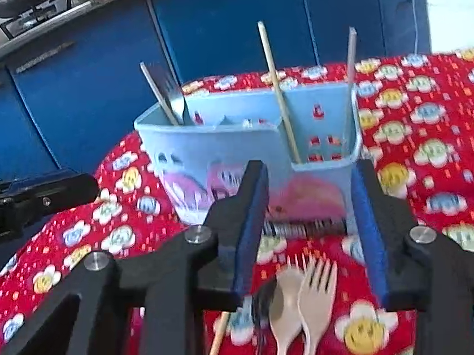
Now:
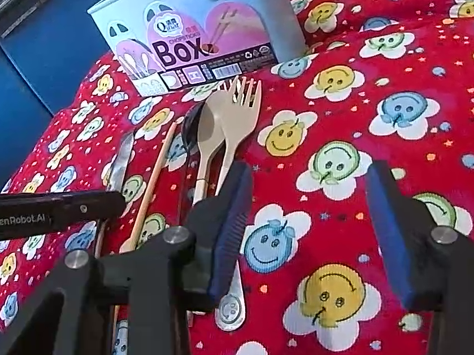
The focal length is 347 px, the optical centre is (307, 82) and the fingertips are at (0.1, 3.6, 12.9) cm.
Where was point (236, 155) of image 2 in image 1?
[317, 352]
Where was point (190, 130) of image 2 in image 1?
[263, 313]
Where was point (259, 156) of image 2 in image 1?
[338, 350]
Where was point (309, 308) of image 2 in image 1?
out of view
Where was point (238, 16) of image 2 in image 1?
[318, 190]
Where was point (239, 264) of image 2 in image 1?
out of view
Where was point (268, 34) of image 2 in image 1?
[345, 212]
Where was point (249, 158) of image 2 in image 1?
[327, 350]
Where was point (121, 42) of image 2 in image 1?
[173, 174]
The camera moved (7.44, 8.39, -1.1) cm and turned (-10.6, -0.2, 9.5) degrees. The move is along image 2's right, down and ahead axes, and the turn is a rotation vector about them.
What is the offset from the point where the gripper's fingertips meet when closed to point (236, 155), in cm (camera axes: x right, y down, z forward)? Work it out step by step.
In image 1: (317, 352)
Lens distortion: too large to triangulate
Depth by eye ≈ 21.5 cm
Right of the camera ≈ -4.5 cm
Down from the camera ≈ 4.7 cm
Offset = (right, down, depth) − fingertips = (-4.5, 4.7, 21.5) − (0.1, 3.6, 12.9) = (-4.6, 1.1, 8.6) cm
Between the fingers? no
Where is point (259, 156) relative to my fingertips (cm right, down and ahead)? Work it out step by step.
In image 1: (338, 350)
Lens distortion: too large to triangulate
Depth by eye ≈ 20.9 cm
Right of the camera ≈ -3.0 cm
Down from the camera ≈ 4.6 cm
Offset = (right, down, depth) − fingertips = (-3.0, 4.6, 20.9) − (0.1, 3.6, 12.9) = (-3.1, 1.0, 8.0) cm
Between the fingers? no
